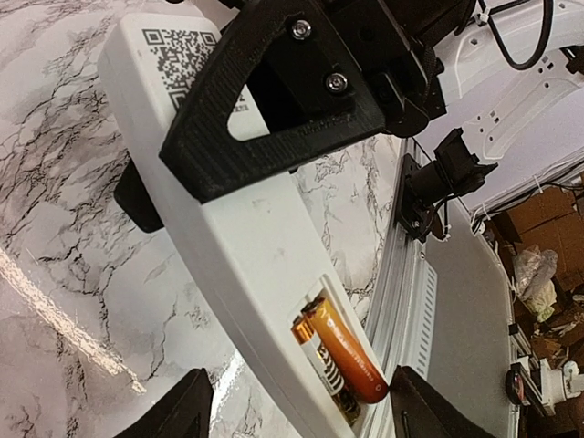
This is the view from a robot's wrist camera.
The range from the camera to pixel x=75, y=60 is 20.3 cm.
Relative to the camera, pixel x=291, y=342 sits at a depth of 7.4 cm.
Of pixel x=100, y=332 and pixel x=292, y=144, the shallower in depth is pixel x=292, y=144.
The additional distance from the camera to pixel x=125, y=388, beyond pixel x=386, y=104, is 3.9 cm.
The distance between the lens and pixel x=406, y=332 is 33.3 cm.
